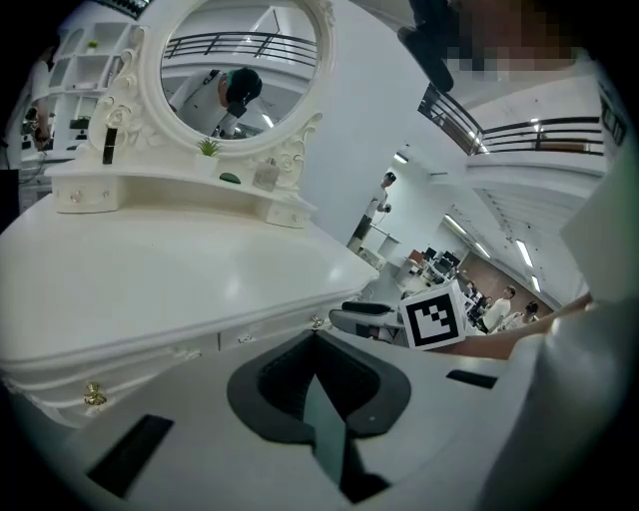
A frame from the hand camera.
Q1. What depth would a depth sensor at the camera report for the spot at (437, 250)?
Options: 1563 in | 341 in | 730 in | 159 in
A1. 159 in

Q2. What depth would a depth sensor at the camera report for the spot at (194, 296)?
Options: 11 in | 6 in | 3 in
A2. 6 in

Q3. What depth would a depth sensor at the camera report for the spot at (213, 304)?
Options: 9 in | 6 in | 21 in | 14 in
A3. 6 in

